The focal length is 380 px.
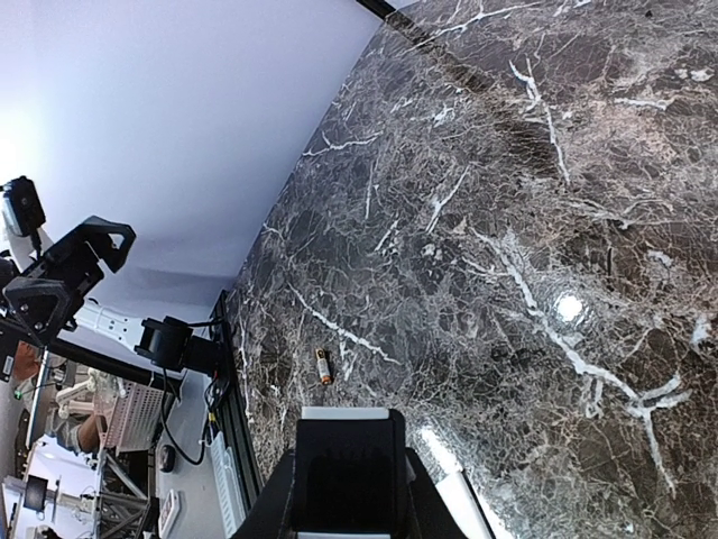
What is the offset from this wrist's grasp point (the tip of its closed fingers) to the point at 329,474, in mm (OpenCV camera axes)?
(-4, -11, -24)

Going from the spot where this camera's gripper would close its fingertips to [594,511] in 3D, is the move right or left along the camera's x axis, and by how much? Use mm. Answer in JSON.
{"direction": "right", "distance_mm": 122}

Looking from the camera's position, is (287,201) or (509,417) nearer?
(509,417)

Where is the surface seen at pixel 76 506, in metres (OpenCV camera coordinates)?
(-2.174, 1.889, 2.140)

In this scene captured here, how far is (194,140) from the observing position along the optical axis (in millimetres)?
687

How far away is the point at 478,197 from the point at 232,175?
1.875 feet

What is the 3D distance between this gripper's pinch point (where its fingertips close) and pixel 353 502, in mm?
28

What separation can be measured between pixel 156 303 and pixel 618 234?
0.842m

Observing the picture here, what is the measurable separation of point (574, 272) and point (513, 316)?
0.162 feet

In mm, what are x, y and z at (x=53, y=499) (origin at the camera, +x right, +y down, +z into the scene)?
(-2454, 1896, 2146)

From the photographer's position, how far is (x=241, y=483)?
44.3cm

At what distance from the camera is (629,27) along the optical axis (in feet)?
0.669

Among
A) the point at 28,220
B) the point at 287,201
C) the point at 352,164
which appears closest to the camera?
the point at 28,220

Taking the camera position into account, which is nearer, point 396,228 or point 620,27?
point 620,27

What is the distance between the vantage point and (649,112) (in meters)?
0.182

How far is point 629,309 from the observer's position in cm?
16.7

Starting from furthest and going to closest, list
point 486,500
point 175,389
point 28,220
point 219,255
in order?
point 175,389 → point 219,255 → point 28,220 → point 486,500

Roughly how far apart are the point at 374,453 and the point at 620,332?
169mm

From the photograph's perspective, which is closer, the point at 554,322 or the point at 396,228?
the point at 554,322

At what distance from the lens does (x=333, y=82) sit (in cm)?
73.3

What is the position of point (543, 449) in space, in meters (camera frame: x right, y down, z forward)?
(0.108, 0.099, 0.178)

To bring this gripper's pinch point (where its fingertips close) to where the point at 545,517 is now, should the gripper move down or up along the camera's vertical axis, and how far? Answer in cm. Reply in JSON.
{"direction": "down", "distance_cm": 8.0}

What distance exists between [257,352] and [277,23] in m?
0.630

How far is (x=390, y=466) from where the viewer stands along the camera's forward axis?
69mm

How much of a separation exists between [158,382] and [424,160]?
828 millimetres

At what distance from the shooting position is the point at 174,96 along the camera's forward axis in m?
0.642

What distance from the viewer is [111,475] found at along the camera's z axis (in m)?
2.769
